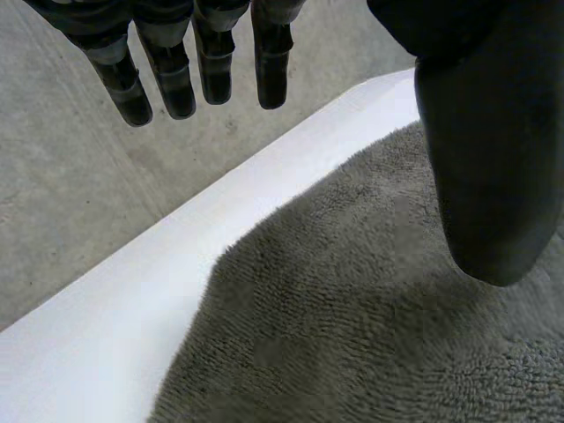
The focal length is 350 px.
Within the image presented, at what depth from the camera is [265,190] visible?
0.53 meters

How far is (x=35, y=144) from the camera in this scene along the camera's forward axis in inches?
18.38

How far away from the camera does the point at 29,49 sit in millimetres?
456

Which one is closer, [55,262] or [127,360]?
[127,360]

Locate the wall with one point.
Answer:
[88,159]

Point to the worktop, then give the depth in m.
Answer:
(115, 335), 0.345 m

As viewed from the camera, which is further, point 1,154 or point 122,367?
point 1,154

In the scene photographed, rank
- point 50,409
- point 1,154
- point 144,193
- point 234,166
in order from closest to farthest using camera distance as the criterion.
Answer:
point 50,409 < point 1,154 < point 144,193 < point 234,166

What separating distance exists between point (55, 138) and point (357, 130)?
0.47 metres

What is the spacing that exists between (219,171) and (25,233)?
321 mm

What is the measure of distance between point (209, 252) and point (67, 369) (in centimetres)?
18.1

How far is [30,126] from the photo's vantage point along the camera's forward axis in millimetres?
462

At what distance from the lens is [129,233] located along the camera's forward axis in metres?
0.56

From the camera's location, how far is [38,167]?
47.1 centimetres

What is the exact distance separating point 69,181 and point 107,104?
13.0cm

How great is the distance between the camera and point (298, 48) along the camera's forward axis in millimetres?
773

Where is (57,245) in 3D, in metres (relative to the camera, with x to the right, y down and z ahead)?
(-0.323, 0.045, 0.492)

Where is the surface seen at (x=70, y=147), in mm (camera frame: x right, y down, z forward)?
(-307, -96, 495)

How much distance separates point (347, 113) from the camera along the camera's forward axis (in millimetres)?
724

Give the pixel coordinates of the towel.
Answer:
(371, 335)
